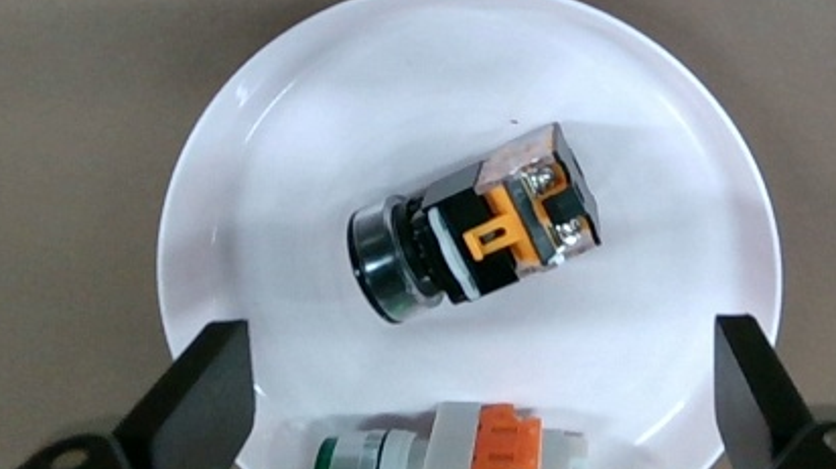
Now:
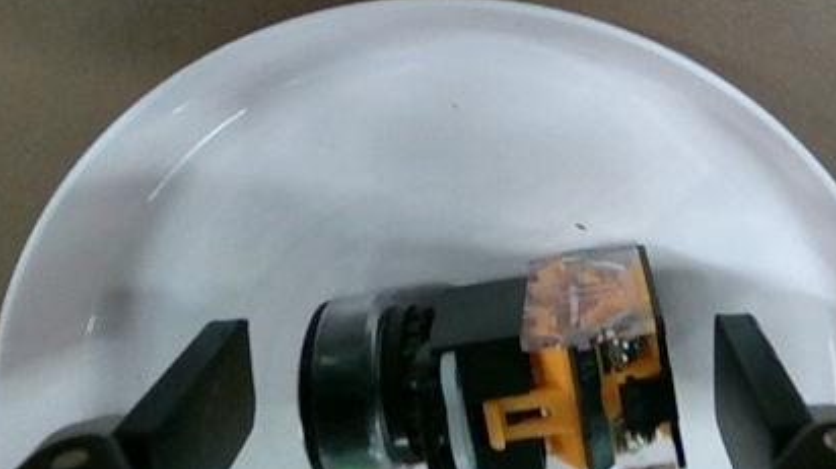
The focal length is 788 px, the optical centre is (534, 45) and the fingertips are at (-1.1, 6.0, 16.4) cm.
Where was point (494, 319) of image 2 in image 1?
[459, 183]
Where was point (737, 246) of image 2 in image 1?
[619, 108]
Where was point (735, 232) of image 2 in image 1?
[615, 98]
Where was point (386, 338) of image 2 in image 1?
[398, 219]
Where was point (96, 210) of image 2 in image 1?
[202, 178]
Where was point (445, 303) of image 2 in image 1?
[430, 188]
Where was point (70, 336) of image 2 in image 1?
[203, 266]
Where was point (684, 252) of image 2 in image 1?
[586, 120]
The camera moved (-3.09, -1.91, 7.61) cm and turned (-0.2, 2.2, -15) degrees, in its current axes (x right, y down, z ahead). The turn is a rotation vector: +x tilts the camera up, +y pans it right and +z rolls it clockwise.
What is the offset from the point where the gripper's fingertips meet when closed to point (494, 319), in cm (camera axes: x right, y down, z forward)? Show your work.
Same point in image 1: (459, 183)
Lens distortion: small
Corrected for the turn = (459, 183) rotated by (0.2, -2.2, 15) degrees = (396, 153)
Shift in y = 153 - 319 = -166 px
Pixels from centre = 153 - 45 = 108 px
Depth = (focal length × move down - pixels from centre × move ahead) / shift = (788 × (-1.91) - 108 × 7.61) / (-166) = (-1505.08 - 821.88) / (-166) = -2326.96 / (-166) = 14.0 cm
Right of the camera = (x - centre x) × depth / focal length = (494 - 534) × 14.0 / 788 = -0.7 cm
Down from the camera = (y - centre y) × depth / focal length = (319 - 45) × 14.0 / 788 = 4.9 cm
Offset = (right, down, depth) - fingertips = (-0.7, 4.9, 14.0) - (-1.1, 6.0, 16.4) = (0.4, -1.1, -2.4) cm
If I closed now, would that point be between the fingertips? maybe
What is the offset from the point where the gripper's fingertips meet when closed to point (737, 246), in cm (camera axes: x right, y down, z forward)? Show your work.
Same point in image 1: (619, 108)
Lens distortion: small
Corrected for the turn = (619, 108) rotated by (0.2, -2.2, 15) degrees = (570, 121)
Shift in x = 570 - 737 = -167 px
Pixels from centre = 570 - 534 = 36 px
Depth = (focal length × move right - pixels from centre × move ahead) / shift = (788 × (-3.09) - 36 × 7.61) / (-167) = (-2434.92 - 273.96) / (-167) = -2708.88 / (-167) = 16.2 cm
Right of the camera = (x - centre x) × depth / focal length = (737 - 534) × 16.2 / 788 = 4.2 cm
Down from the camera = (y - centre y) × depth / focal length = (246 - 45) × 16.2 / 788 = 4.1 cm
Offset = (right, down, depth) - fingertips = (4.2, 4.1, 16.2) - (-1.1, 6.0, 16.4) = (5.3, -1.9, -0.2) cm
If I closed now, would that point be between the fingertips? no
